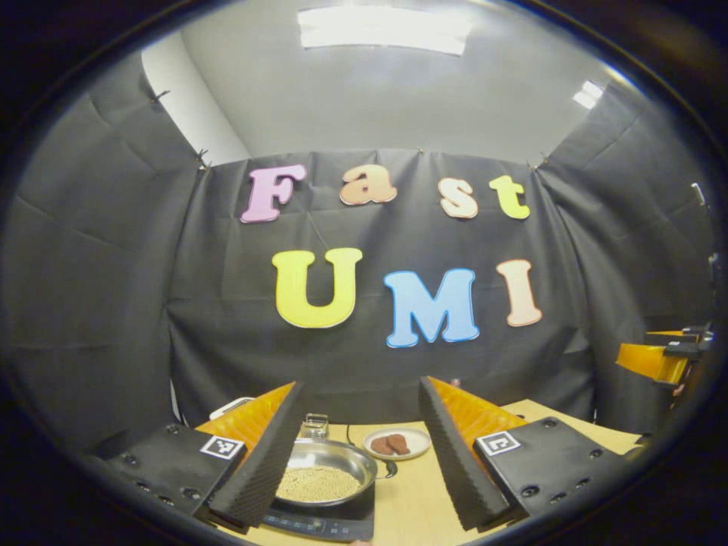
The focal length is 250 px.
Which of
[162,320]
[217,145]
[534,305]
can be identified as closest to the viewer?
[162,320]

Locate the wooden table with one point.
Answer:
[409, 500]

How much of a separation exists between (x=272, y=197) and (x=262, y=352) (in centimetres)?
77.7

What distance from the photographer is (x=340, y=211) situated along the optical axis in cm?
101.7

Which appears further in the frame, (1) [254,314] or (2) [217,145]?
(2) [217,145]

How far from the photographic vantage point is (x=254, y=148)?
2.112 meters

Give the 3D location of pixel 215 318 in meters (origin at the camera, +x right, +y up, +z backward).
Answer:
(-0.604, -0.207, -0.840)

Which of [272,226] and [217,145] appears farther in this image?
[217,145]

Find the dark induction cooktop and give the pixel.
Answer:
(326, 519)

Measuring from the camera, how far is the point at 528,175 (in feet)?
3.741

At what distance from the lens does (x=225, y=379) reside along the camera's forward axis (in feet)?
2.561

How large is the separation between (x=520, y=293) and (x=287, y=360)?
39.93 inches

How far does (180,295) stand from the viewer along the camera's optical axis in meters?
0.836

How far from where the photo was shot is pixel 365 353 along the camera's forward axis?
2.797ft

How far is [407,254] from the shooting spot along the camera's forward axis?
972 mm

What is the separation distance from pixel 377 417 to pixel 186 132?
2337mm

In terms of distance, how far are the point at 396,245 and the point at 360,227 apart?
6.80 inches

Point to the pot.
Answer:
[324,469]

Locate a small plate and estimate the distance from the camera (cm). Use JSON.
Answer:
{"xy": [397, 442], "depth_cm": 58.8}

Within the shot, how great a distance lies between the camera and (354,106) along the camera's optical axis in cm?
174.5

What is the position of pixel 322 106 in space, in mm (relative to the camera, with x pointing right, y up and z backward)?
(-366, 1768, -1727)
